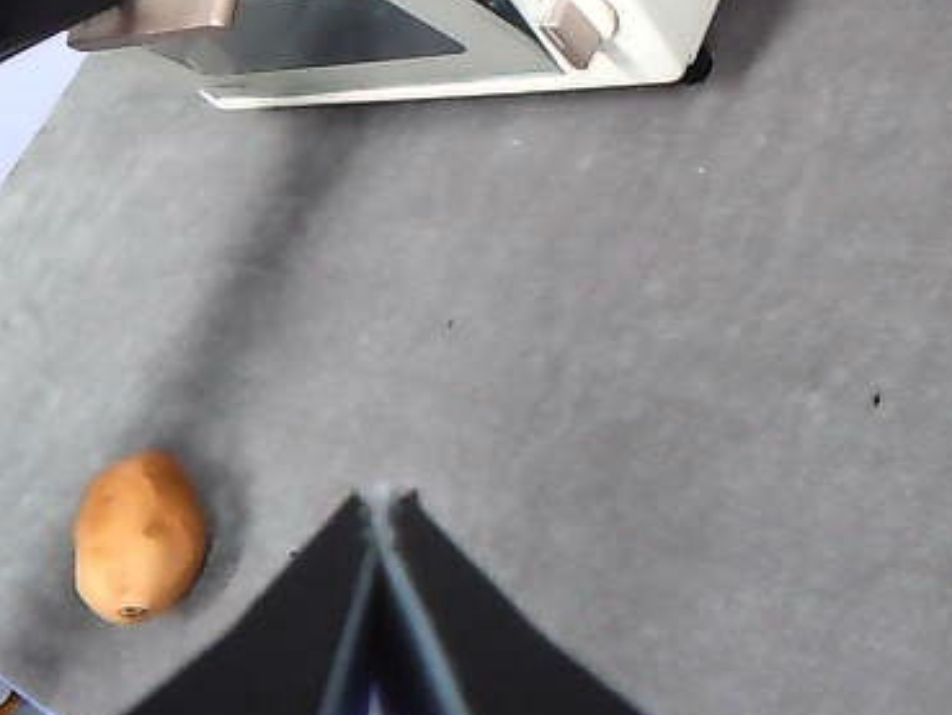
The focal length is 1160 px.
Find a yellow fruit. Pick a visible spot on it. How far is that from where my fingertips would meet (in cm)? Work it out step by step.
Where the fingertips would meet: pixel (388, 519), depth ≈ 13.4 cm
Yellow fruit: pixel (143, 533), depth ≈ 56.1 cm
Ahead = object depth − fingertip depth = 56.1 − 13.4 = 42.7 cm
Right of the fingertips ≈ -11.9 cm
Down from the fingertips ≈ 8.9 cm
Straight-line distance = √(ahead² + right² + down²) = √(42.7² + (-11.9)² + 8.9²) = 45.2 cm
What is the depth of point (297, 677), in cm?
8.8
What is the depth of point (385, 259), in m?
0.640
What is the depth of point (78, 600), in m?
0.642
